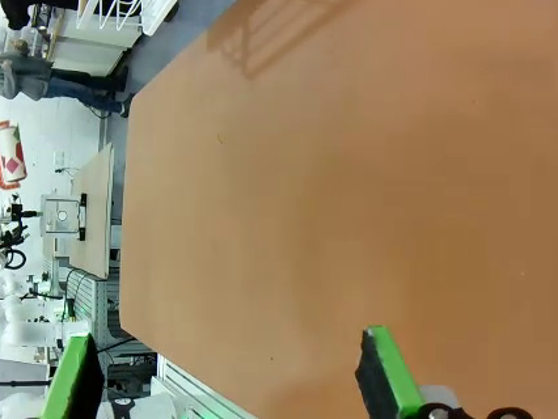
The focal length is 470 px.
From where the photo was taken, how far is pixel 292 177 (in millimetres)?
575

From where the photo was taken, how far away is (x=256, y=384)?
0.597 meters

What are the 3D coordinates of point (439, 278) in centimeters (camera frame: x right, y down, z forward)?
(13.1, 5.5, 36.8)

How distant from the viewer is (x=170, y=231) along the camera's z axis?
0.954 meters

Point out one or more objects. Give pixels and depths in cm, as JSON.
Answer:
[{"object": "lint roller", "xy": [5, 153], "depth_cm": 82.6}, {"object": "table", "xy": [408, 138], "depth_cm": 41.4}]

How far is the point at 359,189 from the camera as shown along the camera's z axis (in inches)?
18.39

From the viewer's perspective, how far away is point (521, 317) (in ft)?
0.975

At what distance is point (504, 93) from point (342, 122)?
20.2cm

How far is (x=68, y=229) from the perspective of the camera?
2185 mm

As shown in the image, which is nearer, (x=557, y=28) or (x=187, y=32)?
(x=557, y=28)

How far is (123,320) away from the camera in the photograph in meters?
1.244

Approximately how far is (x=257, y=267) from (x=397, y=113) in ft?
0.970

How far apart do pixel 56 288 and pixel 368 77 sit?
2503 mm

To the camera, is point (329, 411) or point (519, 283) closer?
point (519, 283)

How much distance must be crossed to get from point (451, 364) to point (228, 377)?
40.2 centimetres

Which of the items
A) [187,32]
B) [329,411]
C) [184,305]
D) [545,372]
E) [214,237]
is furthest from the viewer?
[187,32]

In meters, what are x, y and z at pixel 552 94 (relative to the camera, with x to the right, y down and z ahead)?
(0.194, -0.081, 0.291)

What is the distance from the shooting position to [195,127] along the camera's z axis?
88.8 cm
